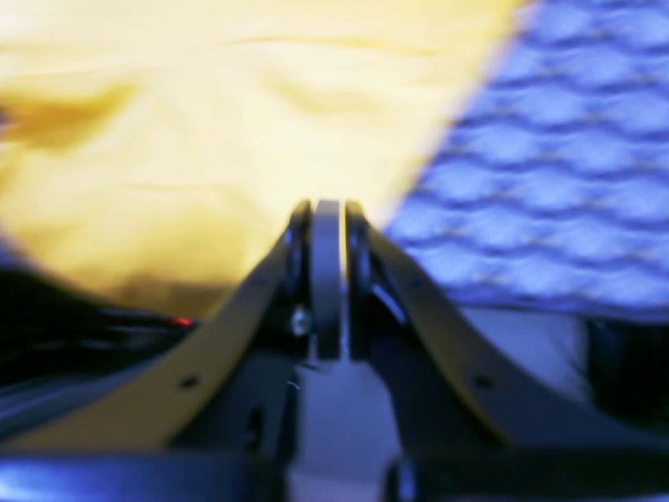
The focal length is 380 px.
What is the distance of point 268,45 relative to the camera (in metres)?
0.199

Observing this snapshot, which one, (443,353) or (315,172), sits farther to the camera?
(315,172)

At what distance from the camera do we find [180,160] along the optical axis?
0.669 ft

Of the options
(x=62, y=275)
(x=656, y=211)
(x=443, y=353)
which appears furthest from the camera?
(x=62, y=275)

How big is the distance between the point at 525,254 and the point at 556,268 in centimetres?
1.5

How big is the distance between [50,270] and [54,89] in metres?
0.102

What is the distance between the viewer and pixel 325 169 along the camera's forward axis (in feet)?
0.627

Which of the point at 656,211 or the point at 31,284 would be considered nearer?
the point at 656,211

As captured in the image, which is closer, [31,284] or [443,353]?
[443,353]

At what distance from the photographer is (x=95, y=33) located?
0.215 m

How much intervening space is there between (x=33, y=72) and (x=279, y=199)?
166mm

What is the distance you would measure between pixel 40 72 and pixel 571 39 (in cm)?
28.3

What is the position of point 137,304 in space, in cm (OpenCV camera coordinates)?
(-10.7, 2.9, 20.9)

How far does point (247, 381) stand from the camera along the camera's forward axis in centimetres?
6.7

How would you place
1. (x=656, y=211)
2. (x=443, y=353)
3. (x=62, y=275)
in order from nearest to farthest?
1. (x=443, y=353)
2. (x=656, y=211)
3. (x=62, y=275)

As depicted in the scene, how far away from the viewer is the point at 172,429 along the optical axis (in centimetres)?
4.8

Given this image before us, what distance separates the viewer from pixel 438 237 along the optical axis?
18.1 cm

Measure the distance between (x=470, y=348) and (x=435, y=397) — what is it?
0.010 m

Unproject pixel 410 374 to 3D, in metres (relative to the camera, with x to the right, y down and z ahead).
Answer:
(0.015, 0.024, 0.074)

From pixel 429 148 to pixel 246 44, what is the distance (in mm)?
111

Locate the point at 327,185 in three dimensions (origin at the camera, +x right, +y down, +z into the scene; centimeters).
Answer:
(-0.3, -3.3, 19.0)

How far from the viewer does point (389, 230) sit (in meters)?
0.186

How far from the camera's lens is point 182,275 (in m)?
0.200
